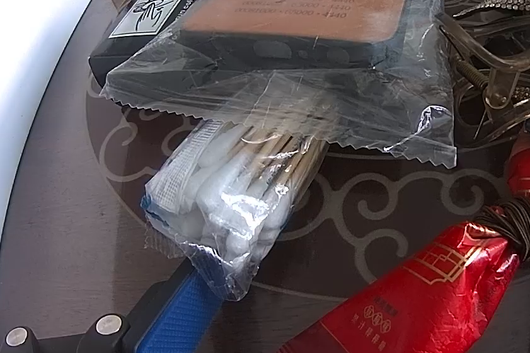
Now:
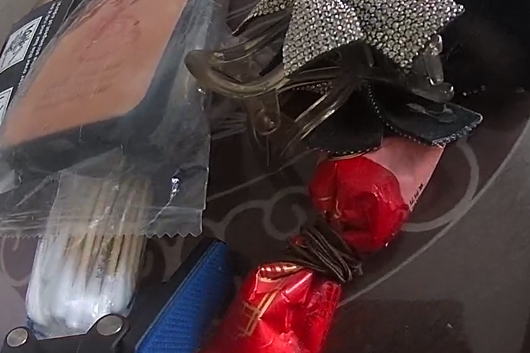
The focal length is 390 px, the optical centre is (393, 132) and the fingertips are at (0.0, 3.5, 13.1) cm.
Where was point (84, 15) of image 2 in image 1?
out of view
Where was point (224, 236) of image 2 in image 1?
[397, 195]
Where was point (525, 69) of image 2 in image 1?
out of view
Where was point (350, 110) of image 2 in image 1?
out of view
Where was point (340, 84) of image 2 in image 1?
out of view
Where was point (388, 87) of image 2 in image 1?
out of view
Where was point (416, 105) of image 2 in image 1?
out of view
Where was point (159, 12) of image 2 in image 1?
out of view
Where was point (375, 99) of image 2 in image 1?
out of view
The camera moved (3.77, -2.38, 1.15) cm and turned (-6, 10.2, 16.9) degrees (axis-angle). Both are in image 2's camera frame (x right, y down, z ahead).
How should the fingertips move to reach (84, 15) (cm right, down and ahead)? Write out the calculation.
Match in image 1: out of view, so can't triangulate
Estimated depth ~ 12.4 cm
Right of the camera ~ -13.4 cm
Down from the camera ~ -5.1 cm
From the fingertips = (right, down, depth) - fingertips = (-13.4, -5.1, 12.4) - (0.0, 3.5, 13.1) = (-13.4, -8.6, -0.7) cm
Between the fingers? no
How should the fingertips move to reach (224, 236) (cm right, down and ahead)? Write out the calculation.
Match in image 1: (397, 195)
Lens distortion: too large to triangulate
Estimated depth ~ 11.4 cm
Right of the camera ~ -5.4 cm
Down from the camera ~ 3.3 cm
From the fingertips = (right, down, depth) - fingertips = (-5.4, 3.3, 11.4) - (0.0, 3.5, 13.1) = (-5.4, -0.2, -1.7) cm
Between the fingers? no
